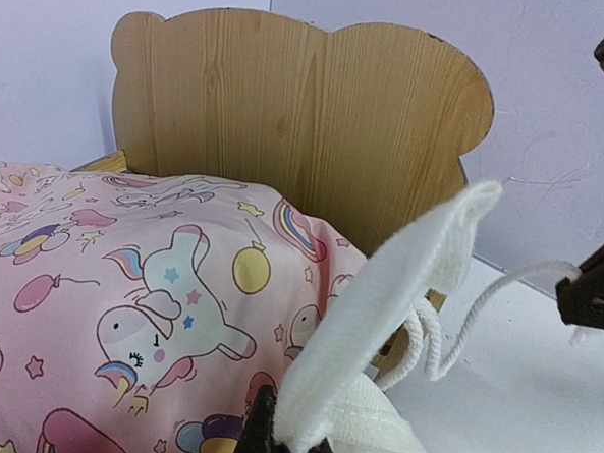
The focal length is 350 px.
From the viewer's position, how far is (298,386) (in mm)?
83

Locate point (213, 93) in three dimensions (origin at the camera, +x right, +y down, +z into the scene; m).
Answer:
(-0.068, -0.103, 0.249)

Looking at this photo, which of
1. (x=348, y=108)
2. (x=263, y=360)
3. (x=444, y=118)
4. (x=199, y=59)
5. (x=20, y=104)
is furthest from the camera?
(x=20, y=104)

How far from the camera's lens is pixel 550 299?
14.67 inches

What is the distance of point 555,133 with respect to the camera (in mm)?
341

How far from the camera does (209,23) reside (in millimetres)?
217

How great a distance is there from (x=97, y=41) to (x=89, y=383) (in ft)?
1.406

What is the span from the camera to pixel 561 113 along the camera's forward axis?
12.82 inches

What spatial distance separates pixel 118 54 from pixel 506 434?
0.508 m

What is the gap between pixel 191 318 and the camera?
0.101 meters

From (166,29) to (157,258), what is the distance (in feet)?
0.762

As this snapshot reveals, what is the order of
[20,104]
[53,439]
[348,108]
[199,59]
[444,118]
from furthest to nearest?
1. [20,104]
2. [199,59]
3. [348,108]
4. [444,118]
5. [53,439]

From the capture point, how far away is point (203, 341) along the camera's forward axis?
10.2 cm

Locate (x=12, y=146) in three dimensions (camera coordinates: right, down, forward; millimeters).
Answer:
(-343, -95, 306)

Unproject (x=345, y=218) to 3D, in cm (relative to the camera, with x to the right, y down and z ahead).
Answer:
(3.0, -0.6, 23.9)

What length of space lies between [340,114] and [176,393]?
0.569 ft

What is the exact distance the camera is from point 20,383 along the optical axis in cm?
6.2

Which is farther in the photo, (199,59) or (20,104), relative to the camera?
(20,104)

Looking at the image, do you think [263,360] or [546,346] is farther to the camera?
[546,346]

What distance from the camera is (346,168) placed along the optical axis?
220 millimetres

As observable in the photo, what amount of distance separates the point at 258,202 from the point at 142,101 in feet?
0.776

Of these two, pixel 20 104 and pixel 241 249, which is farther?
pixel 20 104

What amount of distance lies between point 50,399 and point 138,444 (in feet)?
0.093
